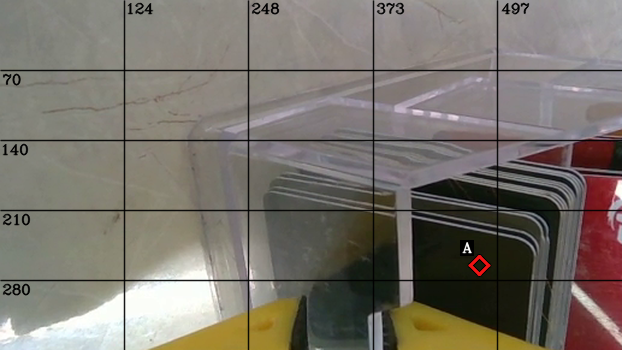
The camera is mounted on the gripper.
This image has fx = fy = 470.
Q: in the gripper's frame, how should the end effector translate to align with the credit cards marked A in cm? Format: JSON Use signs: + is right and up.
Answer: {"right_cm": 2.3, "up_cm": 1.8}
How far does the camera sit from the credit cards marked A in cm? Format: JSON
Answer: {"value_cm": 8.2}
